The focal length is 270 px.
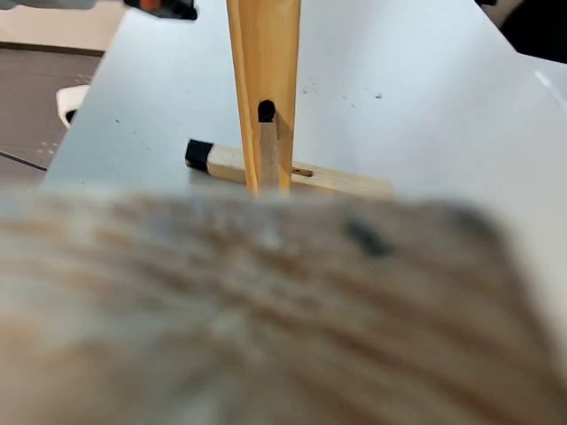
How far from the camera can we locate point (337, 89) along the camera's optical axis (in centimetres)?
41.8

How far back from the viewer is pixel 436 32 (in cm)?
55.6

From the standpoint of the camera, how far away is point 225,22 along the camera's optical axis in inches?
18.32

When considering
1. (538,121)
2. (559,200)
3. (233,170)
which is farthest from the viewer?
(538,121)

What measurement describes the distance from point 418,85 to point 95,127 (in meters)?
0.487

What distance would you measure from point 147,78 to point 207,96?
87mm

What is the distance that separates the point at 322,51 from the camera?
18.23 inches

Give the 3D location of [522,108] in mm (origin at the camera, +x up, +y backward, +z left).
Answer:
(207, -462, -426)

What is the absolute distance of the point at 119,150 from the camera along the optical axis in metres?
0.304

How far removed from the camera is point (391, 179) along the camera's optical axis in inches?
13.37

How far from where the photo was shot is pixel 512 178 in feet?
1.213

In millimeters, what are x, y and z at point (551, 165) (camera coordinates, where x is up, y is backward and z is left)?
(94, -396, -410)

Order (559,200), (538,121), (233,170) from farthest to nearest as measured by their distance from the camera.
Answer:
(538,121), (559,200), (233,170)

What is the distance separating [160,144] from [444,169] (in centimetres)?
36.3

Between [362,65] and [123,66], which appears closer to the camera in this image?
[123,66]

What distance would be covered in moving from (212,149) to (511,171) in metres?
0.409

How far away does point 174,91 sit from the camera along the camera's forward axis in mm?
364

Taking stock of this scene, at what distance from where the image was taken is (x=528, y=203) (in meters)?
0.350

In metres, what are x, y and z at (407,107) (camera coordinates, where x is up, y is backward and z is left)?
(0.187, -0.418, -0.204)

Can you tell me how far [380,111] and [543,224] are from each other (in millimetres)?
257

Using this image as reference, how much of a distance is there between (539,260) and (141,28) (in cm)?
63.5

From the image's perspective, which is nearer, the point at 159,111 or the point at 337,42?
the point at 159,111

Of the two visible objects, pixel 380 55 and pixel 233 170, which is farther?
pixel 380 55
